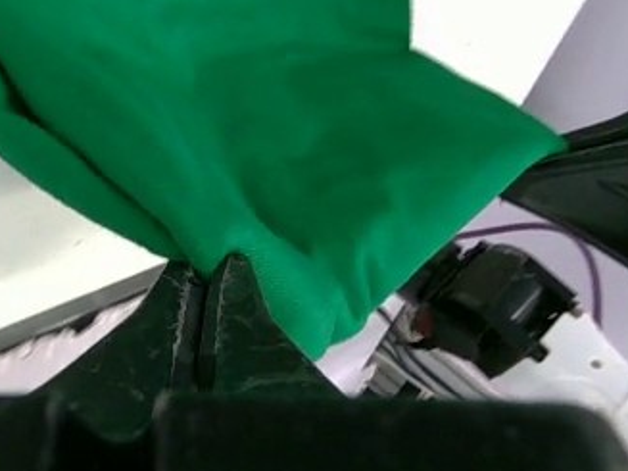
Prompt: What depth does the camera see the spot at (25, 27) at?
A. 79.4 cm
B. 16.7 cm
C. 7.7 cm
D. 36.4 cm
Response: B

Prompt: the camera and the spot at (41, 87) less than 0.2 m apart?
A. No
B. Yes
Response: B

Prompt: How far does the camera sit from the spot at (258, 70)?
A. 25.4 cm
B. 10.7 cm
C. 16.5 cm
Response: A

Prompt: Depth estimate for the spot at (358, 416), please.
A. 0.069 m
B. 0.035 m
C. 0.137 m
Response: B

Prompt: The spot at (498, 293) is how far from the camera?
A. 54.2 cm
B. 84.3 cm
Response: A

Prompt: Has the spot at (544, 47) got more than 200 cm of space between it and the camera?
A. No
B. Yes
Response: A

